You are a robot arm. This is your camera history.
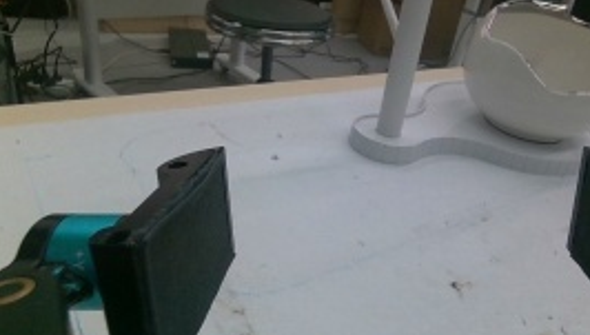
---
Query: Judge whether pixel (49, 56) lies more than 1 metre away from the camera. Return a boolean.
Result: true
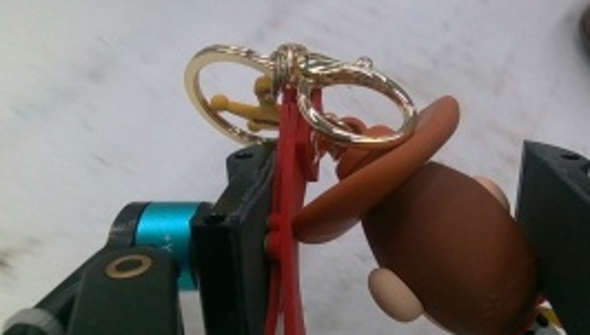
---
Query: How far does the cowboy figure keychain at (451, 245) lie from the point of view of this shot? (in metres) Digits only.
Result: 0.085
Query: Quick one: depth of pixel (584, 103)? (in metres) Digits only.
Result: 0.196
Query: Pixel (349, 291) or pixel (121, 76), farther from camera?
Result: pixel (121, 76)
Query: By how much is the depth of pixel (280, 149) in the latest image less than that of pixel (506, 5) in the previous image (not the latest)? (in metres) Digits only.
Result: 0.299
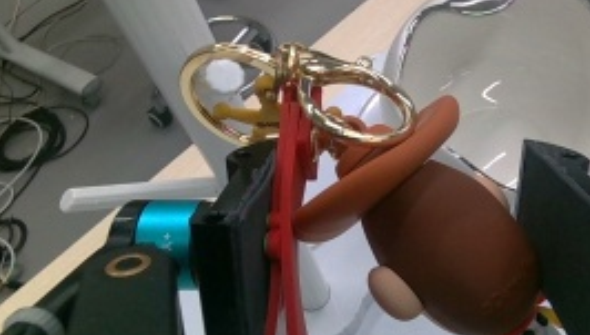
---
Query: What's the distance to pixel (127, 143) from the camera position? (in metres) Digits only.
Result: 1.336
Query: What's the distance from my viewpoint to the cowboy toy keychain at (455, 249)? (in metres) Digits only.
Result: 0.085
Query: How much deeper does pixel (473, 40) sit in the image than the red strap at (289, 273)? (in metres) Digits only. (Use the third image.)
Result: 0.179
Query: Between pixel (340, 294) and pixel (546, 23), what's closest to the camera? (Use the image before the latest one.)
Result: pixel (340, 294)
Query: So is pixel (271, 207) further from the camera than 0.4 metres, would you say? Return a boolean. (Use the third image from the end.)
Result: false
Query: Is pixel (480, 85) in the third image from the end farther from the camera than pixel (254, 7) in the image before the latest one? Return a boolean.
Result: true
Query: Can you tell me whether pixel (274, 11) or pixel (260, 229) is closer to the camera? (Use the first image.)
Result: pixel (260, 229)
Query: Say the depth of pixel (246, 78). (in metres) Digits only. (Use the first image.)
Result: 2.052
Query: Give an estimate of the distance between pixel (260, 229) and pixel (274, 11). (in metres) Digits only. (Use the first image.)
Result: 0.992
